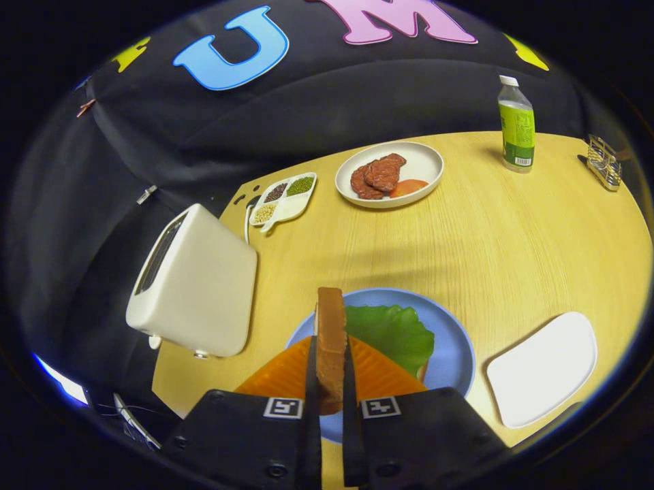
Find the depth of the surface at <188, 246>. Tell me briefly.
23.8 cm, roughly.
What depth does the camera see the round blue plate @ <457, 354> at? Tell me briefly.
It's roughly 16.1 cm from the lens.
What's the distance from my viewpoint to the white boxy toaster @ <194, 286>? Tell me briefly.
I'd say 22.7 cm.
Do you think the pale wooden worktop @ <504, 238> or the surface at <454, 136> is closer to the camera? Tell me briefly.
The pale wooden worktop @ <504, 238> is closest.
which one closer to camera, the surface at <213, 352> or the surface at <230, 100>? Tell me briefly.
The surface at <213, 352>, it seems.
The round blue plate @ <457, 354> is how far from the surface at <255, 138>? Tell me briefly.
approx 72.3 cm
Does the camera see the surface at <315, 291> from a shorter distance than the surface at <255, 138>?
yes
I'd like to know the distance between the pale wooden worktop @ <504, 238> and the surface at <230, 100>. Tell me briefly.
~71.6 cm
